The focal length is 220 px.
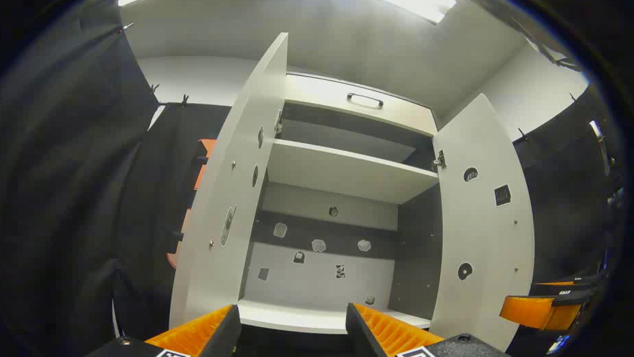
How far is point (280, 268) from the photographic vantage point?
1.965 feet

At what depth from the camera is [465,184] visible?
0.457 metres

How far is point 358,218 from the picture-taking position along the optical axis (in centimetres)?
70.8

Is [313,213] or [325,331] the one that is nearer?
[325,331]

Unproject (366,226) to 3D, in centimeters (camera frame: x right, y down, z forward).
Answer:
(16.7, 18.0, 70.1)

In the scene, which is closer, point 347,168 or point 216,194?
point 216,194

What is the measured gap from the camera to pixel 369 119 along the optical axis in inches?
25.20

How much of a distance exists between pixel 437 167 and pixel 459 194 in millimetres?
149

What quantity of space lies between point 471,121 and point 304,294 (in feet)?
2.463

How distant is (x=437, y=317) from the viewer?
367mm

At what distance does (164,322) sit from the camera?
1.925 ft

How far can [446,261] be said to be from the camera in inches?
17.19

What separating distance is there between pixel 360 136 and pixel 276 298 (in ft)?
2.148

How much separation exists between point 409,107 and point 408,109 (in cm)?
1.6

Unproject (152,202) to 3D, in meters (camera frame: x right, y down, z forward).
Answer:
(-0.700, 0.096, 0.736)

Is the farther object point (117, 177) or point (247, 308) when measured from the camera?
point (117, 177)

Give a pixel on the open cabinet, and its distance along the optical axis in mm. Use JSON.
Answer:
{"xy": [338, 178], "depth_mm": 649}

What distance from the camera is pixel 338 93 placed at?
2.084ft
